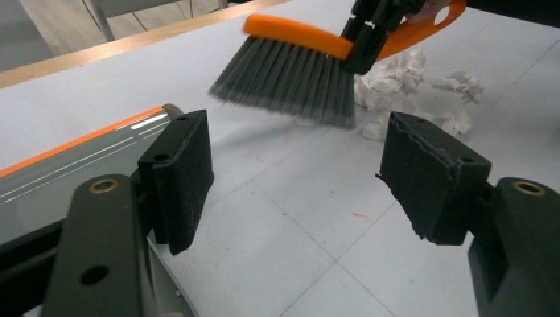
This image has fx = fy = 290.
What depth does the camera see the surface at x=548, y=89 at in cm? Roughly 33.1cm.
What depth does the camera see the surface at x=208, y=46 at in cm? Roughly 40.8cm.
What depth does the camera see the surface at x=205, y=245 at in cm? Roughly 19.3cm.
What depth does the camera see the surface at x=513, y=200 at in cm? Roughly 6.6cm.
